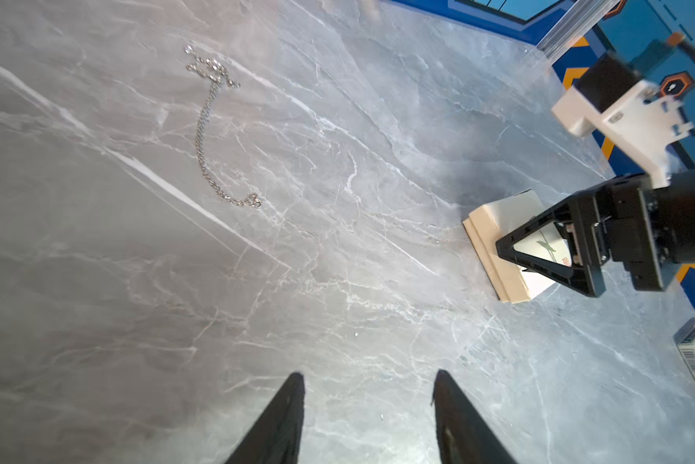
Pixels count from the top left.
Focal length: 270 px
> What's the horizontal offset of the beige box at (x=494, y=219) from the tool tip in this view (cm)?
right: 11.4
> How far should the end effector advance along its axis to be level with the beige box at (x=494, y=219) (cm)?
16.4
